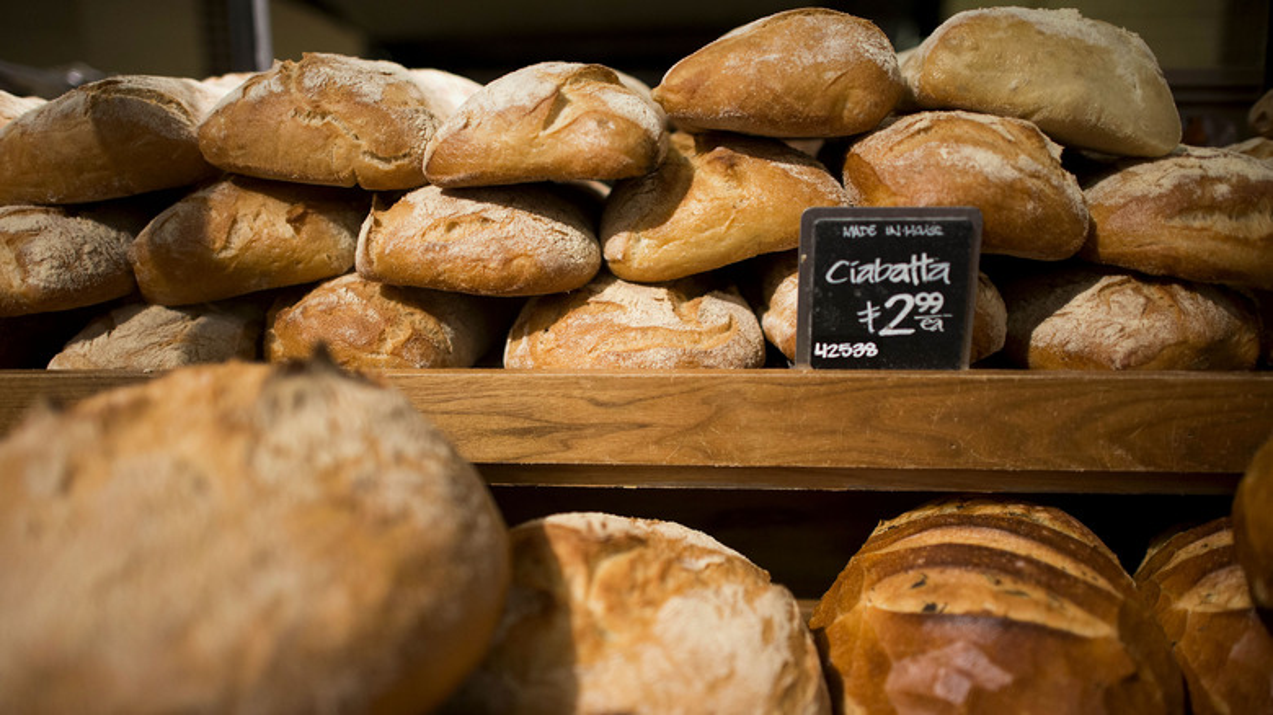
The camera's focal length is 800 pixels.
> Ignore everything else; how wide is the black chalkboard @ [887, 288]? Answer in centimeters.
approximately 10.1 centimeters
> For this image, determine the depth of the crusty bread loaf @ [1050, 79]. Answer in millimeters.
approximately 479 millimeters
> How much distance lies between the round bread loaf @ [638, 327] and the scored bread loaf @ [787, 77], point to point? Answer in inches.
approximately 6.7 inches
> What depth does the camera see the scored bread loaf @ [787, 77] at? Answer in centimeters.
approximately 46.4 centimeters
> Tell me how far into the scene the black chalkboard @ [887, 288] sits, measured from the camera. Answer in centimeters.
approximately 43.6 centimeters
